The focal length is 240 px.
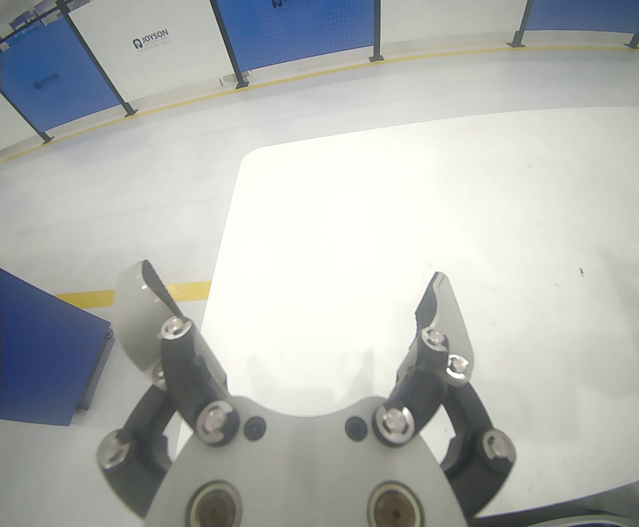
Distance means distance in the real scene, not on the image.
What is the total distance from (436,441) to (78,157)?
3.659 meters

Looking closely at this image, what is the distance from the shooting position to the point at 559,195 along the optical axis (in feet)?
1.103

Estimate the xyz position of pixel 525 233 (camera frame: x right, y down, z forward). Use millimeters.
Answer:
(292, -40, 311)

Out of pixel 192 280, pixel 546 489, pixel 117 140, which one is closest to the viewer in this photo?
pixel 546 489

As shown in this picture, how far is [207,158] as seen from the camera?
188.4 centimetres

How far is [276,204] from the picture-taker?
422 mm

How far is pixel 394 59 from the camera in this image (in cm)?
239.5

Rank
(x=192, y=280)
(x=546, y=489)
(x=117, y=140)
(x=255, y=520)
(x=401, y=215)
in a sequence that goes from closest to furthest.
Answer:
(x=255, y=520) < (x=546, y=489) < (x=401, y=215) < (x=192, y=280) < (x=117, y=140)

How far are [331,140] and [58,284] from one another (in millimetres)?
1869

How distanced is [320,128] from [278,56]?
1.388 metres

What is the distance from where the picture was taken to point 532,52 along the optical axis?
6.872 feet

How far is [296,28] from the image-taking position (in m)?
2.239

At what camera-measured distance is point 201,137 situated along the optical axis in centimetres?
211.4

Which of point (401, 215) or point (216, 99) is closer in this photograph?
point (401, 215)

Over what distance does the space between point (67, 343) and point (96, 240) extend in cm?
96.2

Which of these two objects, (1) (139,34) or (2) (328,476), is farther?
(1) (139,34)

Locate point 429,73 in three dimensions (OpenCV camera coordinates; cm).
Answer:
(109.2, -175.1, 209.8)

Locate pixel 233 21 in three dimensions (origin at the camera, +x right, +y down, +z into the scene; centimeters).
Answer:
(-75.3, -235.6, 217.3)

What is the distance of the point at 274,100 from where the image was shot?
2.298m

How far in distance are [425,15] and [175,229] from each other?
2.926 metres

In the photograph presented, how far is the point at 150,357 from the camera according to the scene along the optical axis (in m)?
0.080

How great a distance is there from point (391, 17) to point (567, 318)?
10.096 feet

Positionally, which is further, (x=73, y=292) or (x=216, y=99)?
(x=216, y=99)
